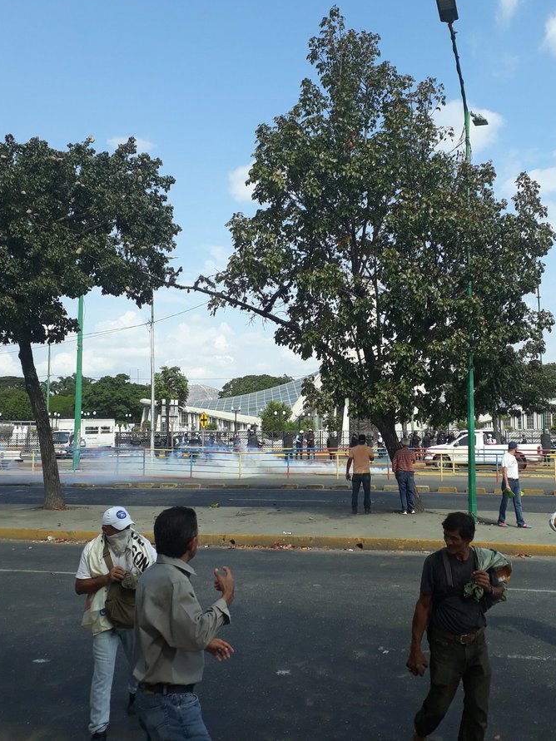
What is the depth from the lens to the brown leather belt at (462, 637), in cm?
430.5
